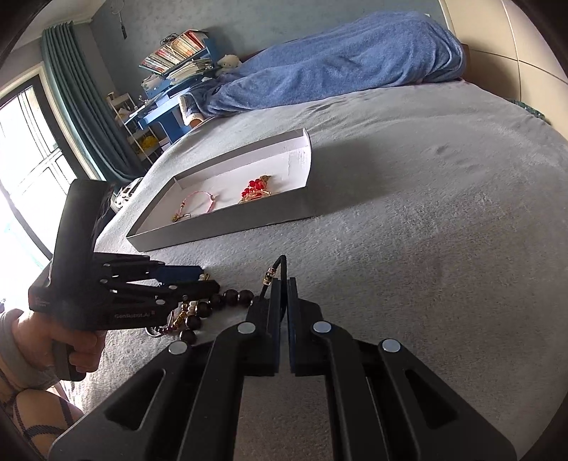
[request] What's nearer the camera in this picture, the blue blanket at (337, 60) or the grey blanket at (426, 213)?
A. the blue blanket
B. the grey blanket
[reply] B
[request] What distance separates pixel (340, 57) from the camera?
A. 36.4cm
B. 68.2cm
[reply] B
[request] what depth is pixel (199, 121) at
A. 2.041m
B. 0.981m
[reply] B
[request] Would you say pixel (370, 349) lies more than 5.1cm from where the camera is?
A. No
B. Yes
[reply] B
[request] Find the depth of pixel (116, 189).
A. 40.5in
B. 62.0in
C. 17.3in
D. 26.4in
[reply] B
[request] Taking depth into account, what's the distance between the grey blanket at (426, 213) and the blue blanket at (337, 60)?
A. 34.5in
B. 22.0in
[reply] A
